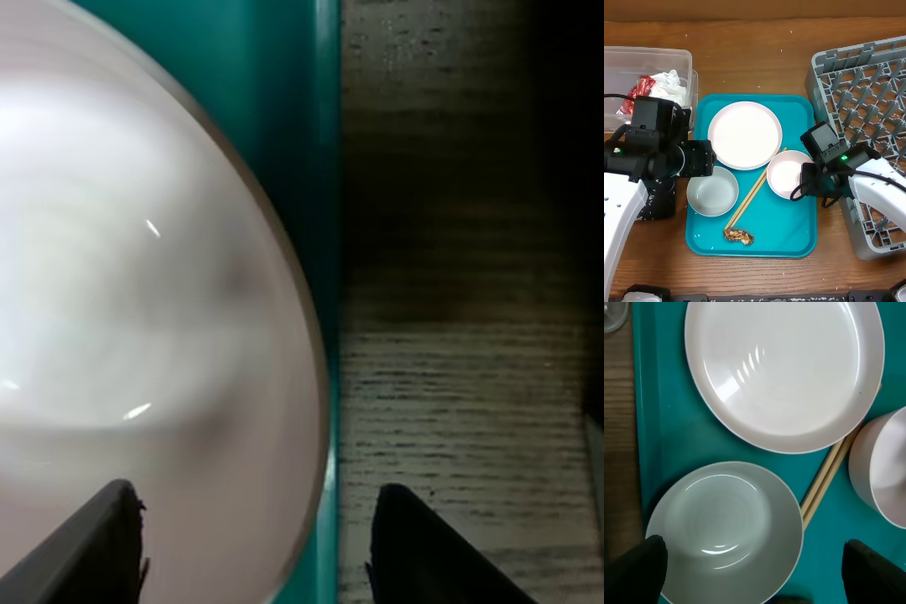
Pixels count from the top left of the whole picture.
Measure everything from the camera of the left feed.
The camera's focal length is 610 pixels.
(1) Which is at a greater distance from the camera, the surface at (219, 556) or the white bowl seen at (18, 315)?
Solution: white bowl seen at (18, 315)
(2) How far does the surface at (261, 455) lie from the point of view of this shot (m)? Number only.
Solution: 0.109
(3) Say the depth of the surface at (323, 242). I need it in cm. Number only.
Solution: 11.8
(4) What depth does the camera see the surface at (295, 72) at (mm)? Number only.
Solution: 111
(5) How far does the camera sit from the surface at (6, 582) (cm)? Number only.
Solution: 6.1
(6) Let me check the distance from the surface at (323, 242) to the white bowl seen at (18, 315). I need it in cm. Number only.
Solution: 6.7
